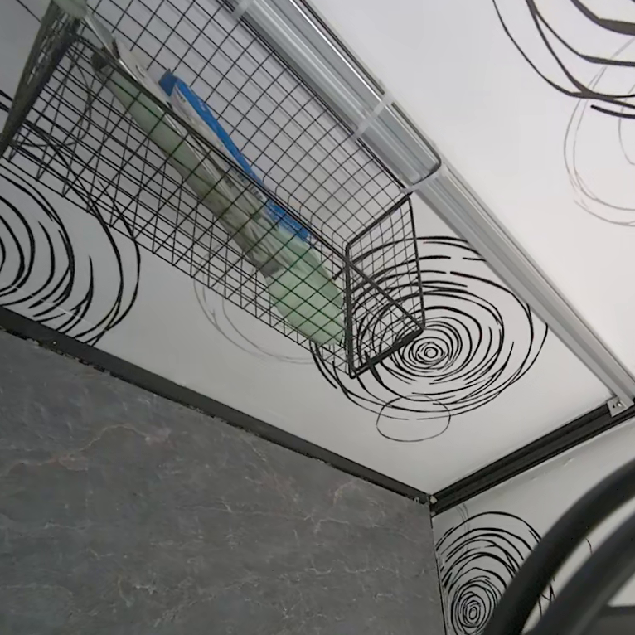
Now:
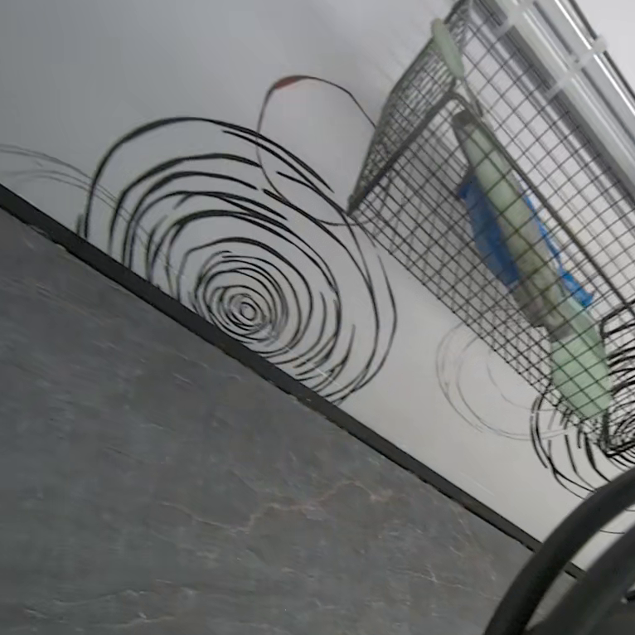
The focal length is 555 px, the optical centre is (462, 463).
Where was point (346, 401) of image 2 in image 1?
[103, 340]
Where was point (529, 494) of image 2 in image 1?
[323, 414]
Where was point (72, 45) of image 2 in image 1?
out of view
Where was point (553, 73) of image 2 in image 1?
out of view
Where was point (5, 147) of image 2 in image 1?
out of view
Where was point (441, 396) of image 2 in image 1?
[210, 327]
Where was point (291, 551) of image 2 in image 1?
[53, 506]
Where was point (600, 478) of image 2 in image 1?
[391, 394]
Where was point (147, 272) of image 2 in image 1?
out of view
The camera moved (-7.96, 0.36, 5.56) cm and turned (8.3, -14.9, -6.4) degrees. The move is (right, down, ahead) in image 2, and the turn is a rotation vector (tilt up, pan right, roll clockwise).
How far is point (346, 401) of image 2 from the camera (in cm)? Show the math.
Same point in image 1: (103, 340)
Lens distortion: small, but non-square pixels can throw off triangulation
Estimated depth ≈ 69.6 cm
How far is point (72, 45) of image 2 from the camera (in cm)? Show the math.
Same point in image 1: out of view, so can't triangulate
Estimated depth ≈ 43.5 cm
